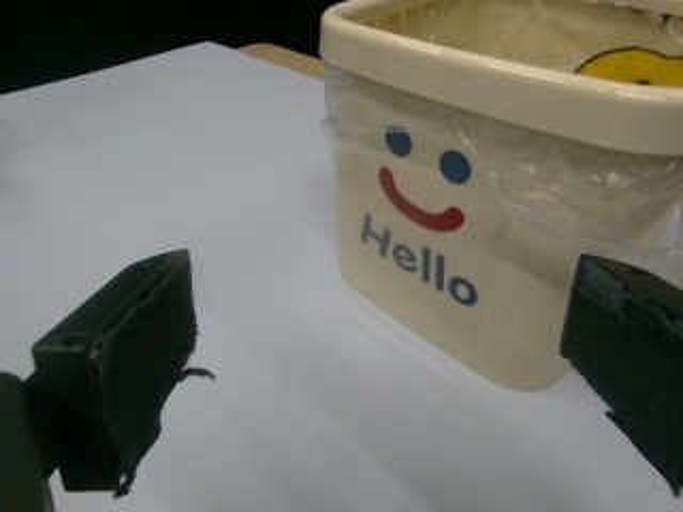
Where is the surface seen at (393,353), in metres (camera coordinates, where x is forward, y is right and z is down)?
(0.243, 0.027, 0.051)

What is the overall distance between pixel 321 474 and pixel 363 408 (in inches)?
1.45

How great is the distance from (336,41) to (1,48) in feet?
1.742

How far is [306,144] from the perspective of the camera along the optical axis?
0.419 meters

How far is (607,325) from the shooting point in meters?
0.083

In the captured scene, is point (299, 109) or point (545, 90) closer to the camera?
point (545, 90)

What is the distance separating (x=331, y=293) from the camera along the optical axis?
27.6 cm

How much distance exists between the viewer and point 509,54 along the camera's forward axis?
0.958ft

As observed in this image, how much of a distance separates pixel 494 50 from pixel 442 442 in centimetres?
23.7

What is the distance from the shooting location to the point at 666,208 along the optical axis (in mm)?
148

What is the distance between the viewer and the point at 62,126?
17.34 inches

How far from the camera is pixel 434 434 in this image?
209 mm

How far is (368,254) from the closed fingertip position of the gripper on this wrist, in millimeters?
136

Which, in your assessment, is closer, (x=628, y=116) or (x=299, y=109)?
(x=628, y=116)

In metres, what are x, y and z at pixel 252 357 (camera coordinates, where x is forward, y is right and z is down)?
(0.240, -0.046, 0.053)

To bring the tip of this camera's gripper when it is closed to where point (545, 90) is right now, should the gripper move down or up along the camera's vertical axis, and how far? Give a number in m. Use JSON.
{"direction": "up", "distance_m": 0.056}

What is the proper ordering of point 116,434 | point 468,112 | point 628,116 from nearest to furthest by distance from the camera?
1. point 116,434
2. point 628,116
3. point 468,112

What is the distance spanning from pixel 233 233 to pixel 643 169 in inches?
9.62

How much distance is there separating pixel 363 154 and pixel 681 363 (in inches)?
6.35

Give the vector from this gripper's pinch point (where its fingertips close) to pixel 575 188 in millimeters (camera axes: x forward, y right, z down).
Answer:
(35, 67, -28)

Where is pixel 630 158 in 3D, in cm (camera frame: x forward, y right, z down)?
(13.5, 8.4, -2.8)

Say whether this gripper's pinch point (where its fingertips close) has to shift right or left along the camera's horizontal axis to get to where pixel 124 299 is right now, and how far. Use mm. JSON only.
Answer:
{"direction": "left", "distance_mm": 41}

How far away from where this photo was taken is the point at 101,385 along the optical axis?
6.3 centimetres

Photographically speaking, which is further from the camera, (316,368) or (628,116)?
(316,368)

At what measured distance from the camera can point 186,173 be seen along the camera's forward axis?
37.8 centimetres

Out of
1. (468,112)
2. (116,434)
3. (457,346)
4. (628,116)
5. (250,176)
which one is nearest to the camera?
(116,434)
